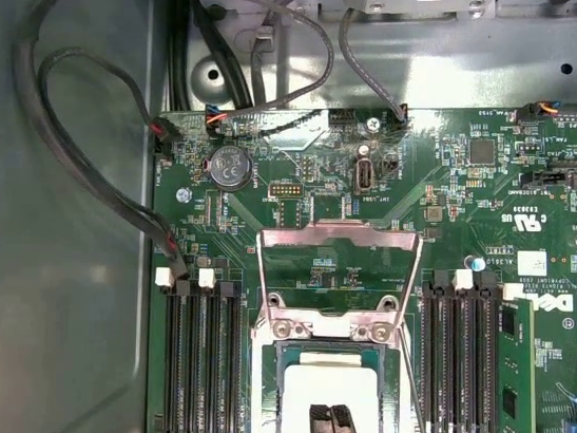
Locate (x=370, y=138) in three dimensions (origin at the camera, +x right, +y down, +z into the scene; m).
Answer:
(0.040, -0.037, 0.204)

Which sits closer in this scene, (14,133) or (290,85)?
(14,133)

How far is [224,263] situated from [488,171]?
0.134 meters

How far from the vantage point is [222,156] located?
20.2 cm

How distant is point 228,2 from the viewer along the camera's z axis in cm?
22.2

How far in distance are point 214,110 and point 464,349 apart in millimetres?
160

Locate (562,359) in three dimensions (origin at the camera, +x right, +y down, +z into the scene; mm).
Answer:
(129, 67, 197)

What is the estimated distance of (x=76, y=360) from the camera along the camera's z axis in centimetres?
15.0

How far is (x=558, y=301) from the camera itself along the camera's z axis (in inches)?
7.79

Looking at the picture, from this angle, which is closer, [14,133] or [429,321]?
[14,133]

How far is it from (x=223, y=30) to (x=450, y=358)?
20.6 cm

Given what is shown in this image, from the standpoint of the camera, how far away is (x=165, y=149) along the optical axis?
0.201 m

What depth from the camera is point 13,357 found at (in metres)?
0.117

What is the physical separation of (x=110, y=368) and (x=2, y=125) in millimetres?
109

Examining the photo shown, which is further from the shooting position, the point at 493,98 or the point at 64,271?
the point at 493,98

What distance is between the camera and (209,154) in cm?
20.3

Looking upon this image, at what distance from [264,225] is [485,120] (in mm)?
118

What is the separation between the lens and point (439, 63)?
222mm

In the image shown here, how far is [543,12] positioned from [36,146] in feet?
0.807

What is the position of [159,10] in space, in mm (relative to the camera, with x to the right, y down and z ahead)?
(-67, -107, 216)

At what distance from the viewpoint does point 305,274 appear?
7.87 inches
